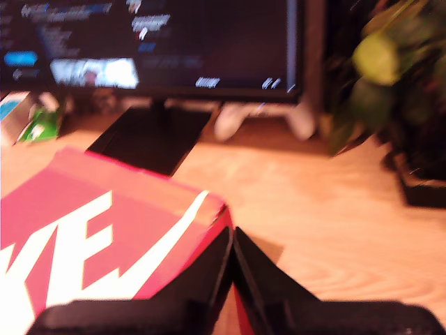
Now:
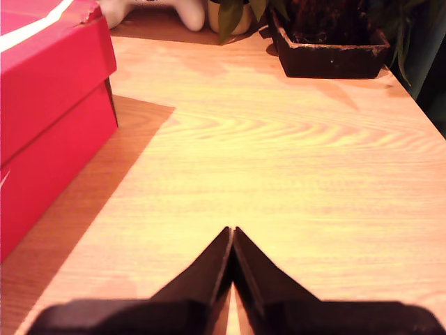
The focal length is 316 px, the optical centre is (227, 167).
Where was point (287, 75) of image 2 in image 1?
[406, 204]
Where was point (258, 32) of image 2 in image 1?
[370, 138]
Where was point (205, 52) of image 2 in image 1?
[315, 169]
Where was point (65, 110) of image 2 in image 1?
hidden
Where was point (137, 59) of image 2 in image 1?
[250, 179]
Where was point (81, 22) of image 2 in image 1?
[210, 224]
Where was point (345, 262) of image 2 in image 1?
out of view
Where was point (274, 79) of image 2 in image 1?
[391, 210]
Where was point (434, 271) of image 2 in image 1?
out of view
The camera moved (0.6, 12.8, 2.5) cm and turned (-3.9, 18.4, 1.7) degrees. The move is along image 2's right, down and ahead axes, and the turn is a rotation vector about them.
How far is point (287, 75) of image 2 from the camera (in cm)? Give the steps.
Same point in image 1: (406, 204)
Lens distortion: small
Corrected for the turn = (406, 204) rotated by (3.9, -18.4, -1.7) degrees = (289, 176)
Shift in y = 176 − 75 = 101 px
Pixels from centre = 176 − 167 = 9 px
Depth = (focal length × move down − pixels from centre × move ahead) / shift = (316 × 12.8 − 9 × 2.5) / 101 = (4044.8 − 22.5) / 101 = 4022.3 / 101 = 39.8 cm
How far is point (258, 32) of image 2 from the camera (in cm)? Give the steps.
Same point in image 1: (370, 138)
Lens distortion: small
Corrected for the turn = (370, 138) rotated by (3.9, -18.4, -1.7) degrees = (259, 117)
Shift in y = 117 − 32 = 85 px
Pixels from centre = 117 − 167 = -50 px
Depth = (focal length × move down − pixels from centre × move ahead) / shift = (316 × 12.8 − (-50) × 2.5) / 85 = (4044.8 − (-125)) / 85 = 4169.8 / 85 = 49.1 cm
